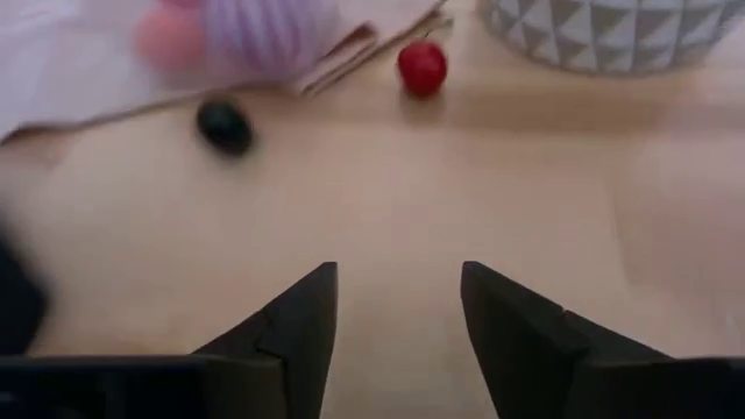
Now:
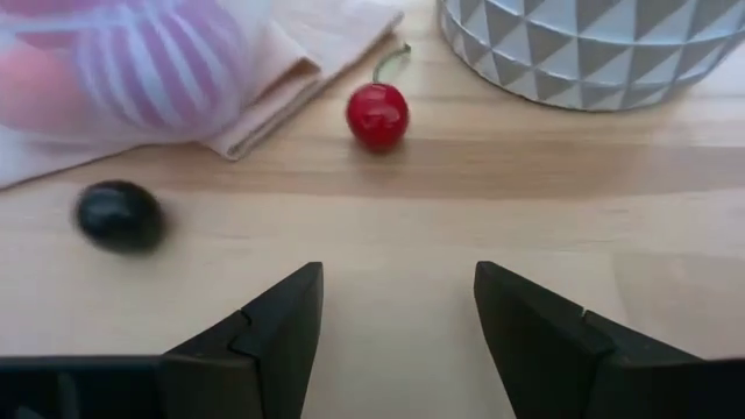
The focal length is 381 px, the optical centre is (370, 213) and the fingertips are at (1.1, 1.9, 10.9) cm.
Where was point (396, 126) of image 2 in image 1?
[437, 76]
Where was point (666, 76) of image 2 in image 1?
[670, 39]
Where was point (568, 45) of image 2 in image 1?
[581, 10]
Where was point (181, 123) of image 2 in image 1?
[272, 66]
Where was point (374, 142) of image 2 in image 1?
[417, 88]
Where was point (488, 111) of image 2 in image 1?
[516, 73]
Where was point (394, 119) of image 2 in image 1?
[434, 70]
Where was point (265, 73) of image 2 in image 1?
[336, 34]
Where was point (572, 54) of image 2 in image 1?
[585, 17]
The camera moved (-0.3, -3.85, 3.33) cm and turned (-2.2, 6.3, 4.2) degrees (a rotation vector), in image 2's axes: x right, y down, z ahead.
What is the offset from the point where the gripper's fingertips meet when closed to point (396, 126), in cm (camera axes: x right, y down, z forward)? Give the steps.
Match in image 1: (437, 76)
Lens distortion: small
Corrected for the turn = (437, 76) rotated by (2.2, -6.3, -4.2) degrees = (384, 58)
Shift in y = 58 − 126 = -68 px
Pixels from centre = 58 − 213 = -155 px
Depth = (focal length × move down − pixels from centre × move ahead) / shift = (381 × (-3.85) − (-155) × 3.33) / (-68) = (-1466.85 − (-516.15)) / (-68) = -950.7 / (-68) = 14.0 cm
Right of the camera = (x − centre x) × depth / focal length = (396 − 370) × 14.0 / 381 = 1.0 cm
Down from the camera = (y − centre y) × depth / focal length = (126 − 213) × 14.0 / 381 = -3.2 cm
Offset = (right, down, depth) − fingertips = (1.0, -3.2, 14.0) − (1.1, 1.9, 10.9) = (-0.1, -5.1, 3.1) cm
If I closed now, would that point be between the fingertips? no
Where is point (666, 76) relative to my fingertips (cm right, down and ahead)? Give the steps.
Match in image 1: (670, 39)
Lens distortion: small
Corrected for the turn = (670, 39) rotated by (2.2, -6.3, -4.2) degrees = (599, 16)
Shift in x = 599 − 666 = -67 px
Pixels from centre = 599 − 370 = 229 px
Depth = (focal length × move right − pixels from centre × move ahead) / shift = (381 × (-0.3) − 229 × 3.33) / (-67) = (-114.3 − 762.57) / (-67) = -876.87 / (-67) = 13.1 cm
Right of the camera ≈ 10.3 cm
Down from the camera ≈ -4.8 cm
Offset = (right, down, depth) − fingertips = (10.3, -4.8, 13.1) − (1.1, 1.9, 10.9) = (9.2, -6.7, 2.2) cm
If I closed now, would that point be between the fingertips? no
